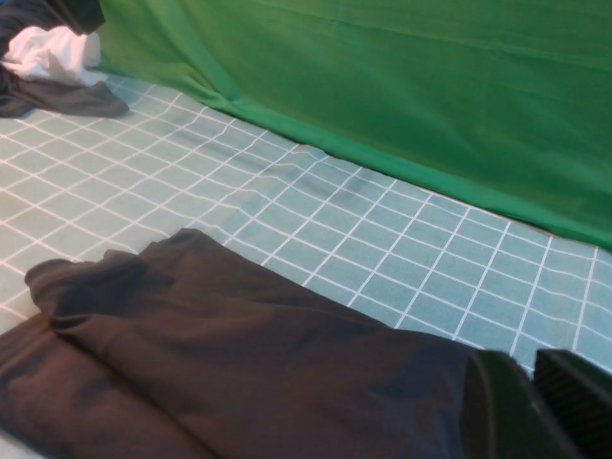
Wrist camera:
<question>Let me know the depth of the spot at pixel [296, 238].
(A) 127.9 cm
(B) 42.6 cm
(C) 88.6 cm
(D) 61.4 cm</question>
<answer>(D)</answer>
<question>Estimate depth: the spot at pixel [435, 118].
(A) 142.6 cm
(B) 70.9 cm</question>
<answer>(B)</answer>
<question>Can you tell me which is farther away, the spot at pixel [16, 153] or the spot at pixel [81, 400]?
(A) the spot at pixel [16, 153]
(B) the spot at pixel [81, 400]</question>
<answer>(A)</answer>
